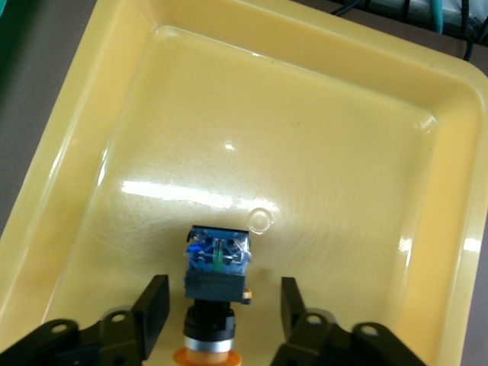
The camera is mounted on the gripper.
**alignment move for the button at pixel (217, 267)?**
0.005 metres to the left and 0.013 metres up

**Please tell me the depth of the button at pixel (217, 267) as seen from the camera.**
Approximately 0.165 metres

